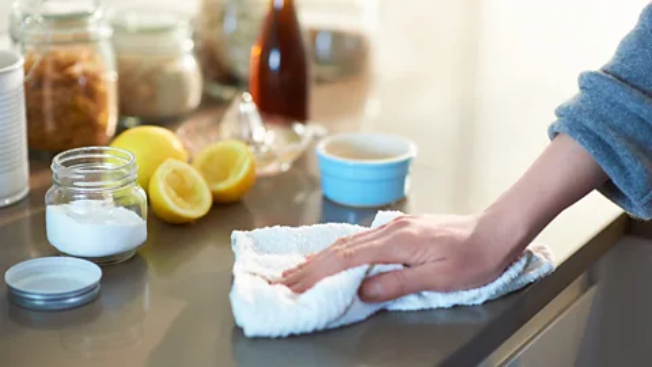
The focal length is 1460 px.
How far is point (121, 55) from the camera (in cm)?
149.4
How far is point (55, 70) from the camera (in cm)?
135.4
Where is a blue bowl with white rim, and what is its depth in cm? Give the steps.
Location: (364, 167)
Edges: (319, 170), (410, 166)
Apparent span = √((410 - 319)² + (170 - 166)²) = 91 px
True span ≈ 8.2 cm
Distance from the camera = focal length × true span / apparent span = 1460 × 8.2 / 91 = 131.6 cm
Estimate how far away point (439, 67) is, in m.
1.891
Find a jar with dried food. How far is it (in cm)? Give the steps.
Location: (155, 65)
Edges: (144, 10), (167, 118)
Apparent span = √((167 - 144)² + (118 - 10)²) = 110 px
True span ≈ 11.4 cm
Distance from the camera = focal length × true span / apparent span = 1460 × 11.4 / 110 = 151.3 cm
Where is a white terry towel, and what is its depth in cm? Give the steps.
Location: (341, 286)
Edges: (232, 286), (553, 269)
Apparent span = √((553 - 232)² + (286 - 269)²) = 321 px
True span ≈ 23.4 cm
Distance from the camera = focal length × true span / apparent span = 1460 × 23.4 / 321 = 106.4 cm
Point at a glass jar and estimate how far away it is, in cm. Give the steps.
Location: (95, 205)
Edges: (87, 147), (105, 264)
Apparent span = √((105 - 87)² + (264 - 147)²) = 118 px
True span ≈ 9.5 cm
Distance from the camera = focal length × true span / apparent span = 1460 × 9.5 / 118 = 117.5 cm
